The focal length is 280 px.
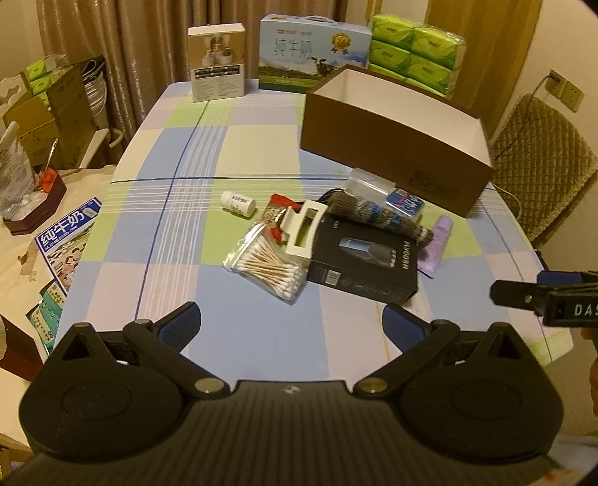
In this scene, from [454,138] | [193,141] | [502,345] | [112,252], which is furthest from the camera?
[454,138]

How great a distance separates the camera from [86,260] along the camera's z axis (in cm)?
32.1

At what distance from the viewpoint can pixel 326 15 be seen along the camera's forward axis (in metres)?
1.150

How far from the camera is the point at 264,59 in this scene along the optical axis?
605 millimetres

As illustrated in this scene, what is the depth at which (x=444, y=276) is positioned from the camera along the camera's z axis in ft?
1.171

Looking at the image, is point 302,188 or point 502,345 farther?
point 302,188

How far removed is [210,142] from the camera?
1.662 feet

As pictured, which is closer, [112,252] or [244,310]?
[244,310]

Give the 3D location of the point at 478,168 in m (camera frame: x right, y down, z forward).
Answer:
(0.296, -0.110, 0.360)

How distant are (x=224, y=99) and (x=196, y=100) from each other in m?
0.071

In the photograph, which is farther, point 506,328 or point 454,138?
point 454,138

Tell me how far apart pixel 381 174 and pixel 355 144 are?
0.229 ft

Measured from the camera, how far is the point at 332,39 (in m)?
0.542

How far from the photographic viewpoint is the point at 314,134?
1.545 feet

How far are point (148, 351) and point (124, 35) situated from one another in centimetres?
171.5

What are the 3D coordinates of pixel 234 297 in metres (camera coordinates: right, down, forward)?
(-0.068, 0.069, 0.316)

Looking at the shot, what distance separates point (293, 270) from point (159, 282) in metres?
0.169

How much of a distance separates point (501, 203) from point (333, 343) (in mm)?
494

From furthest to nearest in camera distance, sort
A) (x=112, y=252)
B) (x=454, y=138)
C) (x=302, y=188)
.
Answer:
(x=454, y=138) > (x=302, y=188) > (x=112, y=252)

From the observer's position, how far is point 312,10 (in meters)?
1.141

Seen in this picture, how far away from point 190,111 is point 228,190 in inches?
11.89

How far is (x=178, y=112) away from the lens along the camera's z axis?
577 mm

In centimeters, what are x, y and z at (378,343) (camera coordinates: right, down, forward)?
(9.8, 11.9, 29.3)
